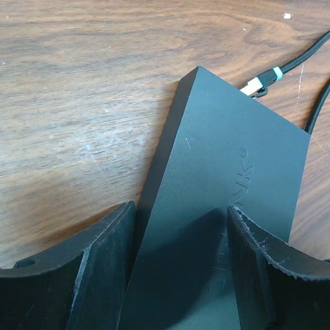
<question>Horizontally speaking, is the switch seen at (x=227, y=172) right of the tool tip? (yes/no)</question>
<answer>yes</answer>
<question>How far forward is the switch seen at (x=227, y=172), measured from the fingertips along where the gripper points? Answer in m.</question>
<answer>About 0.019m, forward only.</answer>
